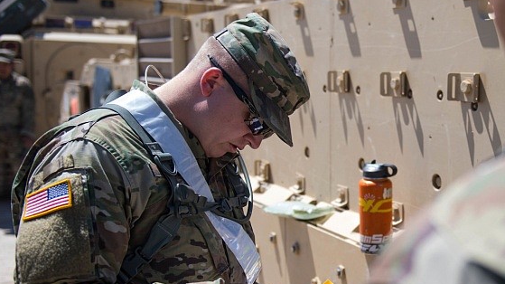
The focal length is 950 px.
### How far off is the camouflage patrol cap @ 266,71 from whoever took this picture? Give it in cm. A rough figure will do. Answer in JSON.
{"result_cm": 171}

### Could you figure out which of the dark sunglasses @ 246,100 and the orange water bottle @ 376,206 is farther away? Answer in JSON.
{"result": "orange water bottle"}

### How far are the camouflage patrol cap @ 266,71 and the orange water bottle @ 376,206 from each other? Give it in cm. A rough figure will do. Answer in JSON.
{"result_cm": 55}

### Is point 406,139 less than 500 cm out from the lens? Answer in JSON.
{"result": true}

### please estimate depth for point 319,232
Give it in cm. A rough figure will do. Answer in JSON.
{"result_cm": 245}

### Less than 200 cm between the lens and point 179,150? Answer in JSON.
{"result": true}

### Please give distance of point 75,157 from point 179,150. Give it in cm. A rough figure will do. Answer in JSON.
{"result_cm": 19}

